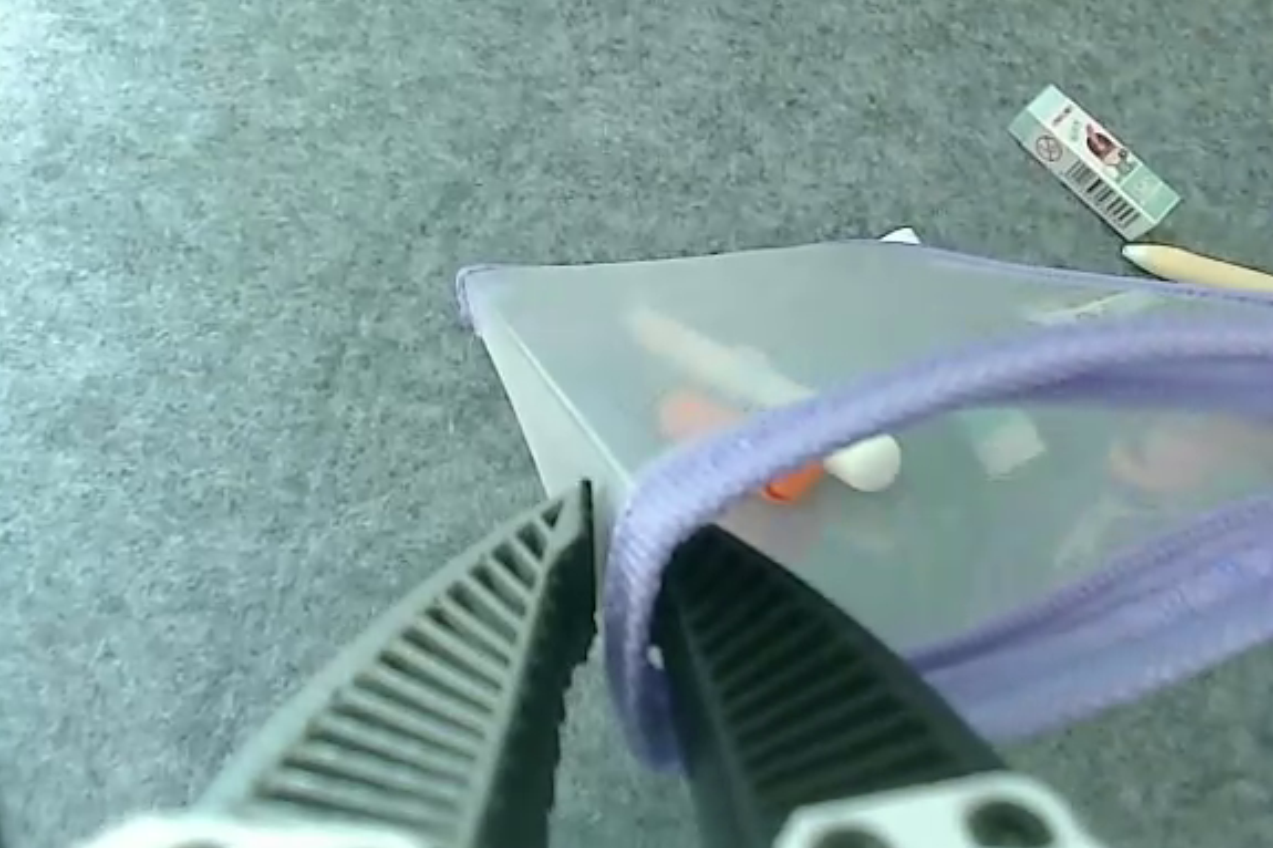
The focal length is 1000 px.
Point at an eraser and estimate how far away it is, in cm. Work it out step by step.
Pixel: (1099, 160)
Edges: (1029, 105), (1160, 224)
Apparent size = sqrt((1160 - 1029)^2 + (224 - 105)^2) = 177 px
True size: about 6.2 cm
Distance from the camera = focal length * true size / apparent size = 1000 * 6.2 / 177 = 35.0 cm
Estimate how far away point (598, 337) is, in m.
0.301
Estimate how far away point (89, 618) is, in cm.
25.5
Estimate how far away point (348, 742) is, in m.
0.088
